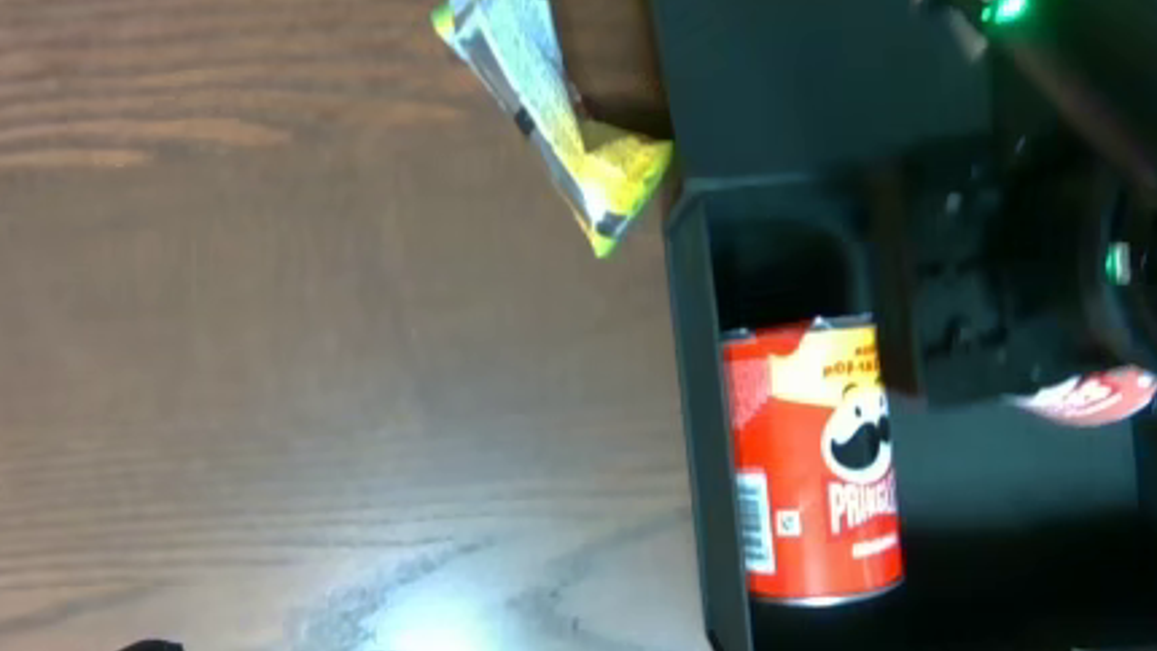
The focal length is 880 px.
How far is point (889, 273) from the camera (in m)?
0.218
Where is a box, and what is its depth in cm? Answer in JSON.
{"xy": [1088, 533], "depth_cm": 38.3}
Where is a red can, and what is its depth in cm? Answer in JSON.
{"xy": [808, 399], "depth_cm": 30.2}
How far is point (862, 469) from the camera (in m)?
0.308
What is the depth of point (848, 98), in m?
0.303
